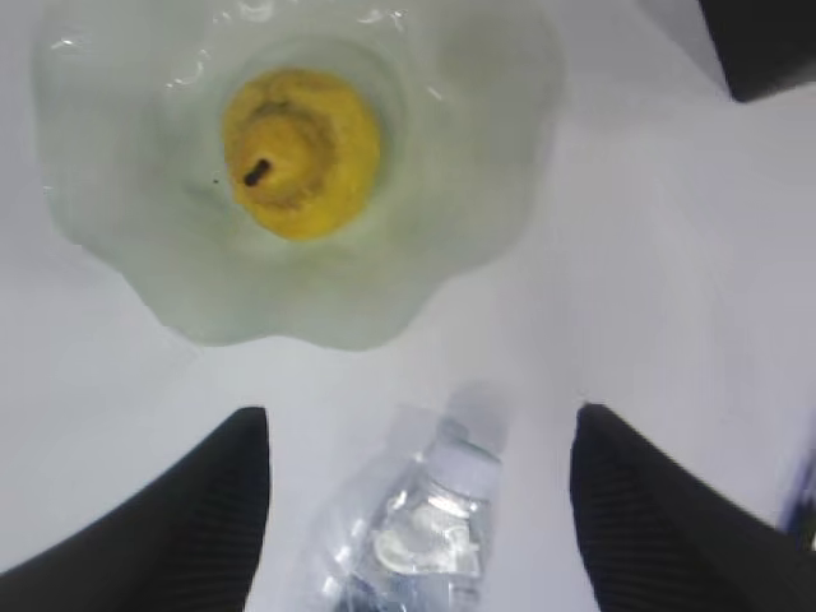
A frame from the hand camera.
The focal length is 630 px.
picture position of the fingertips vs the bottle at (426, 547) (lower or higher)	Higher
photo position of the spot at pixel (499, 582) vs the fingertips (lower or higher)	Lower
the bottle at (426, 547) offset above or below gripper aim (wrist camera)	Down: 126 mm
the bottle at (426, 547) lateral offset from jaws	Right: 4 mm
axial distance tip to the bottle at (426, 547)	108 mm
